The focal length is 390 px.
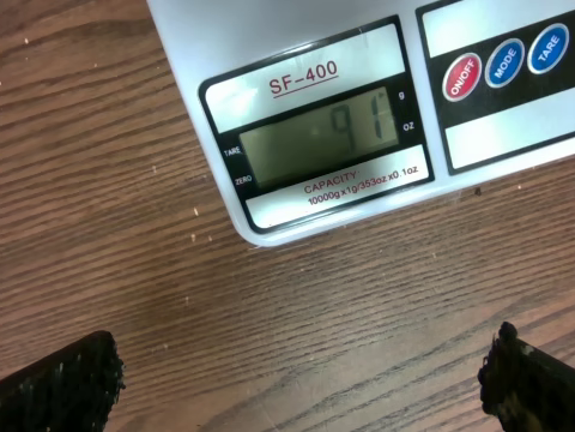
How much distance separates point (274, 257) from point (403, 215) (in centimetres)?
5.5

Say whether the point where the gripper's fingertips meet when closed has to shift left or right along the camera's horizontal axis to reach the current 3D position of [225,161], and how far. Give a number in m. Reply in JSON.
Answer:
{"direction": "left", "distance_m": 0.026}

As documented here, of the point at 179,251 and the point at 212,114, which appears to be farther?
the point at 179,251

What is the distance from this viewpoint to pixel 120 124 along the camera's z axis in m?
0.15

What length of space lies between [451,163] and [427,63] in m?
0.04

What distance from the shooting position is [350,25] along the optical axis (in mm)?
121

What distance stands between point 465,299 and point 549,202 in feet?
0.17

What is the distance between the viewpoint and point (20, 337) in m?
0.18

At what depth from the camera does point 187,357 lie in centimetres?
17.3

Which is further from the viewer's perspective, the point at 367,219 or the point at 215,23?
the point at 367,219

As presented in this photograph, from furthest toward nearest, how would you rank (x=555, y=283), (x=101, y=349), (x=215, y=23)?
(x=555, y=283), (x=215, y=23), (x=101, y=349)

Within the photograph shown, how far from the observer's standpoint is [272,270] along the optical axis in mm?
163

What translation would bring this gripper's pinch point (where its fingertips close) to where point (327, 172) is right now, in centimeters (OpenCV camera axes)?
(0.9, -4.9, 4.2)

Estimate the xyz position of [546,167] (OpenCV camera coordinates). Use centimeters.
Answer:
(10.3, -1.9, 14.7)

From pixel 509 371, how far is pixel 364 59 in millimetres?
98

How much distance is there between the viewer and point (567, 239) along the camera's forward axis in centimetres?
15.2

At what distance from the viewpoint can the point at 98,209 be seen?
6.37 inches

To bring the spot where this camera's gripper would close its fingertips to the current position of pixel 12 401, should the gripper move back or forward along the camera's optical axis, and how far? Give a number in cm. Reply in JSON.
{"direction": "back", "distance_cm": 2.9}

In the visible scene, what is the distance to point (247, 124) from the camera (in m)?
0.13

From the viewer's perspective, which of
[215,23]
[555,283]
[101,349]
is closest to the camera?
[101,349]

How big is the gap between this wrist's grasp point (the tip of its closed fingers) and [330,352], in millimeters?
79

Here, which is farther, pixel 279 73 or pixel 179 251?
pixel 179 251

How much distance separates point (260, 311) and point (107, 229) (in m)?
0.07

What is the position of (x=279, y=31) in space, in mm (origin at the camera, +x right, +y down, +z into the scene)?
(-2, -58, 122)

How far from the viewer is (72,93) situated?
153 millimetres

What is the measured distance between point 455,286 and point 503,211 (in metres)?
0.04

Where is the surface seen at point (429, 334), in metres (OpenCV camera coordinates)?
(0.061, 0.051, 0.164)
